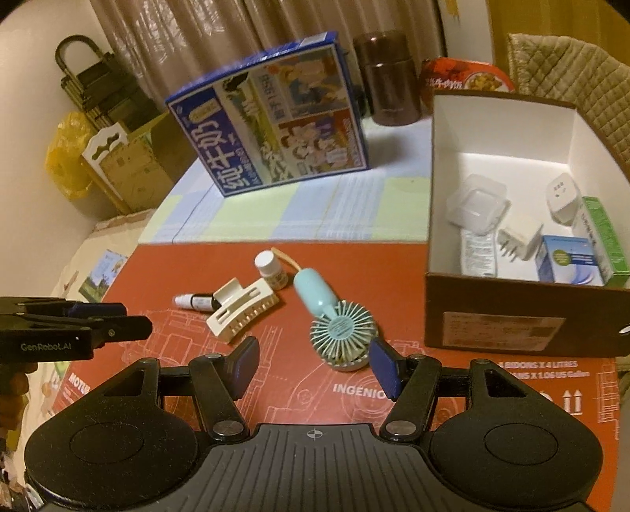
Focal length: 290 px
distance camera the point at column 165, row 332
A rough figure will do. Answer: roughly 15 inches
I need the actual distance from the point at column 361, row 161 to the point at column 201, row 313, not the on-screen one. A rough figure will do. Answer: roughly 13 inches
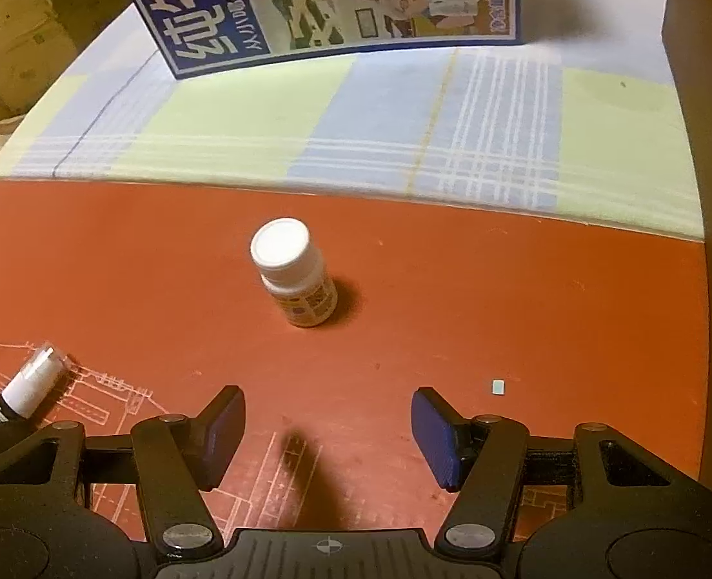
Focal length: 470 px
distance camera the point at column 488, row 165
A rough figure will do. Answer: roughly 10 inches
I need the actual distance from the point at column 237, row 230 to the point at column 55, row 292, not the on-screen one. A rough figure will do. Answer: roughly 5 inches
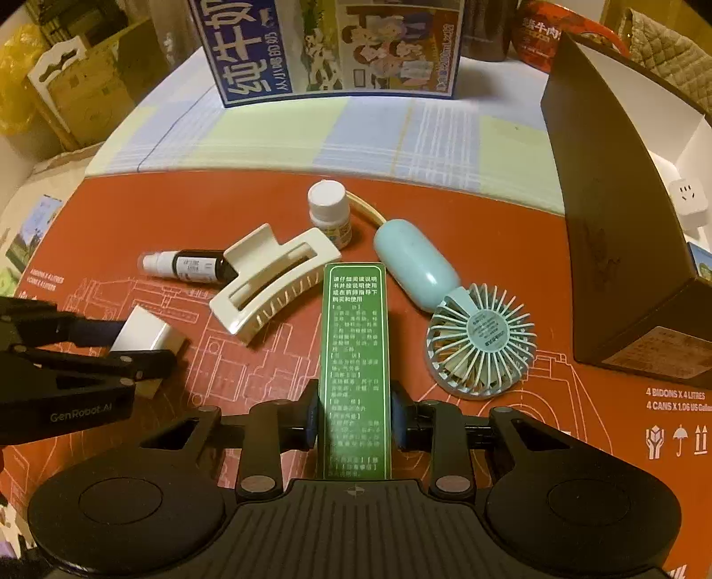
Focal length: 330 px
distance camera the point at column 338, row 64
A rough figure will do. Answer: roughly 11 inches
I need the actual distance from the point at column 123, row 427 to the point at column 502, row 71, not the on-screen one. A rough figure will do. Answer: roughly 24 inches
